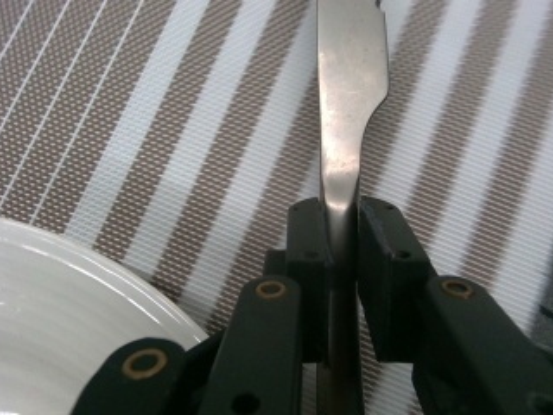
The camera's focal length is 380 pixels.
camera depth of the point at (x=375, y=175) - 122 millimeters.
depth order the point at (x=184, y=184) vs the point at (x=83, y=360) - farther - The point at (x=184, y=184).
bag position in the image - Not in frame.
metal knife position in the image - (x=353, y=85)
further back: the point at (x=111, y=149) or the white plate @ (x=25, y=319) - The point at (x=111, y=149).
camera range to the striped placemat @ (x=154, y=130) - 131 millimeters.
